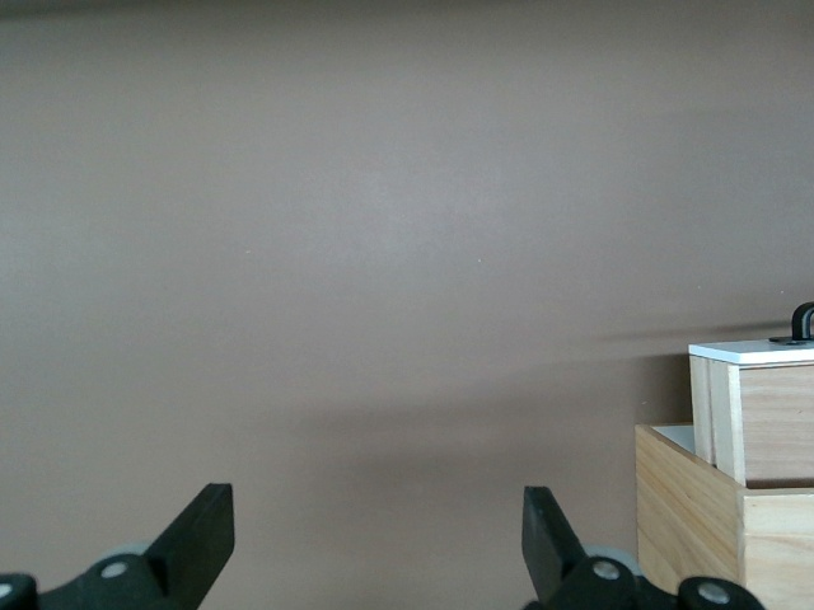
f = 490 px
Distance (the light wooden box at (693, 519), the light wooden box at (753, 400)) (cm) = 13
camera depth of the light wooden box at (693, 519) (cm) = 45
